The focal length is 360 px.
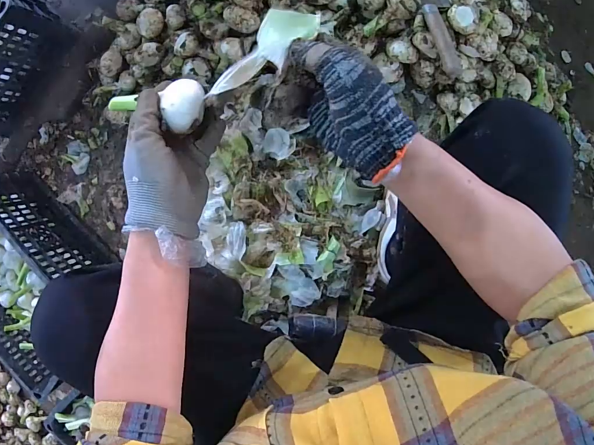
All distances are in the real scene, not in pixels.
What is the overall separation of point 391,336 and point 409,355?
0.096 feet

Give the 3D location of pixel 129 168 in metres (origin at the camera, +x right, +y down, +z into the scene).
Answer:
(-0.129, -0.045, 0.257)

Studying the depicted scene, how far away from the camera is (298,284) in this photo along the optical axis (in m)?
0.633

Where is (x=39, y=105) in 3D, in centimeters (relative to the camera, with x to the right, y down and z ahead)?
(-57.3, -29.4, 63.7)

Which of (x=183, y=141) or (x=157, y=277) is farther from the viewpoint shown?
(x=183, y=141)

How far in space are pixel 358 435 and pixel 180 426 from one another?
0.496 feet

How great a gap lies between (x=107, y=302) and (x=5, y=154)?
2.254 feet

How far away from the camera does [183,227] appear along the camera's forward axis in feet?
0.913

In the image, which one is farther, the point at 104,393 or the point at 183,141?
the point at 183,141

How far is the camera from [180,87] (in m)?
0.269

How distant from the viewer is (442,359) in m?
0.340

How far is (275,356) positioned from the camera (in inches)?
15.15

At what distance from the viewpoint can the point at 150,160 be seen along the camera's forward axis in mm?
254

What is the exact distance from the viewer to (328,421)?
0.800 feet

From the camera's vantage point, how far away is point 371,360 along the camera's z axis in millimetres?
336

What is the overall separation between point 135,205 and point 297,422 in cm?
21.3

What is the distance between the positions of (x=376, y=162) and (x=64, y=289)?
29.4cm

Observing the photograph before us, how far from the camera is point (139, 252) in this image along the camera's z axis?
0.262 metres

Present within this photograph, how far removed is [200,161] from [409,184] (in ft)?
0.610

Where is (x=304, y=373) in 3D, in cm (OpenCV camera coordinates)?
(1.1, 15.4, 34.6)
